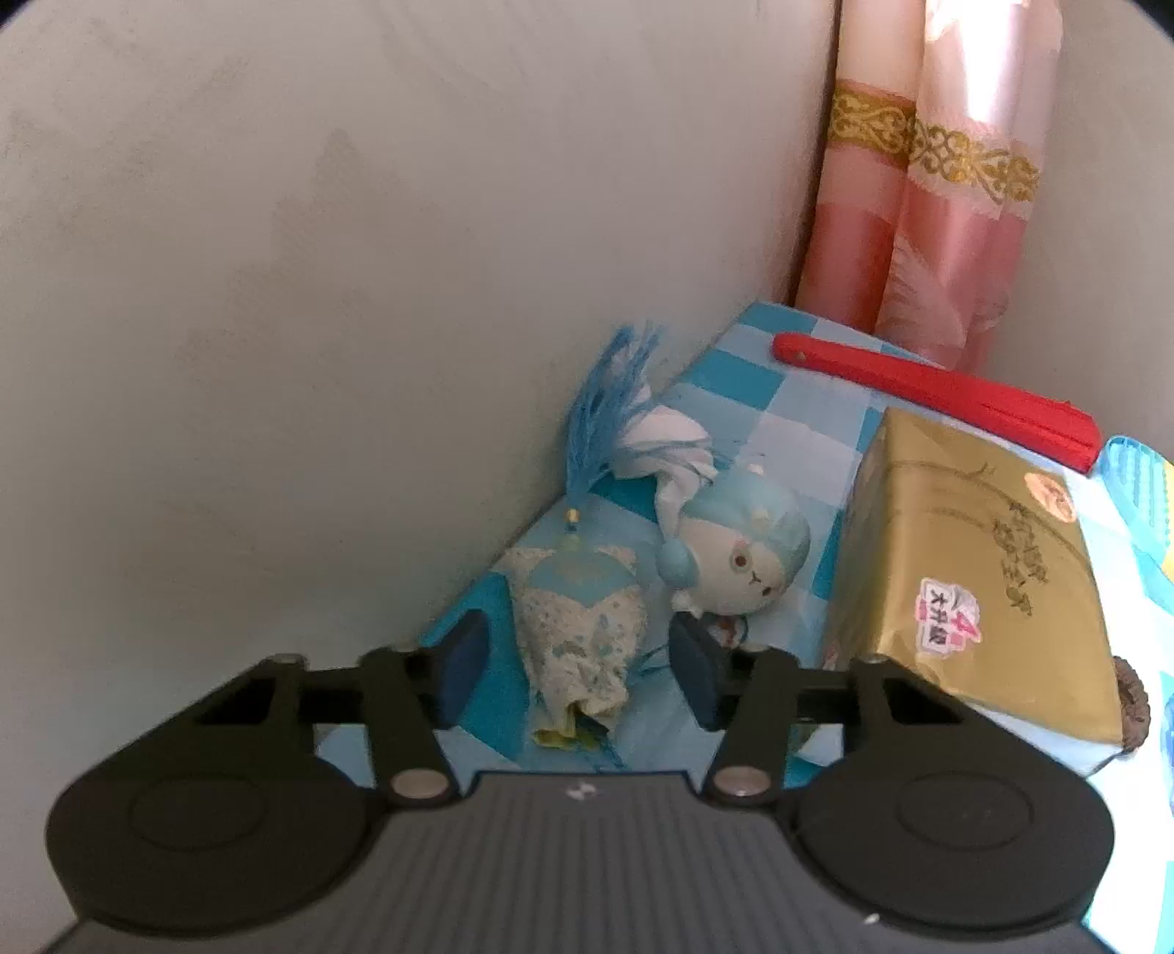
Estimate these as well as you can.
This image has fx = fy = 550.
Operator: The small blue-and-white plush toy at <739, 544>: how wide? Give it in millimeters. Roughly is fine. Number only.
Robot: 55
